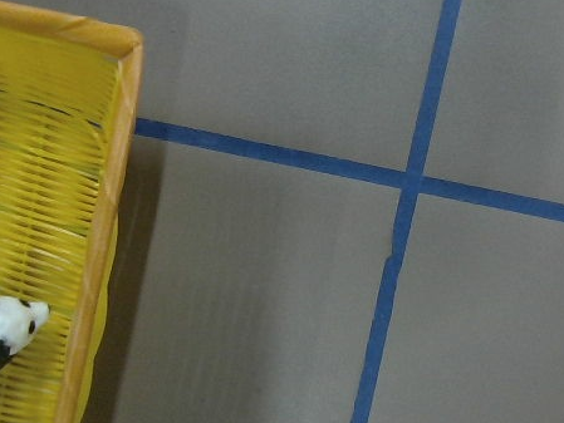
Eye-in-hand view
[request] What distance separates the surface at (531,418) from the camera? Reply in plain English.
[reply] Seen from the camera, the surface at (531,418) lies at a depth of 0.329 meters.
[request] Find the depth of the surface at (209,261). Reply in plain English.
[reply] In this image, the depth of the surface at (209,261) is roughly 0.345 meters.
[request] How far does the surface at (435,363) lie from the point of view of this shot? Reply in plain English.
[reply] The surface at (435,363) has a depth from the camera of 0.334 meters.
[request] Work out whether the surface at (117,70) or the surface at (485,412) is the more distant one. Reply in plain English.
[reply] From the camera's viewpoint, the farther of the surface at (117,70) and the surface at (485,412) is the surface at (485,412).
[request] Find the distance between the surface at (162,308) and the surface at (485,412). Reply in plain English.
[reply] Taking depth into account, the surface at (162,308) and the surface at (485,412) are 0.200 meters apart.
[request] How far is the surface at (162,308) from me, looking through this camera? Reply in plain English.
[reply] The distance between the camera and the surface at (162,308) comes out to 0.347 meters.
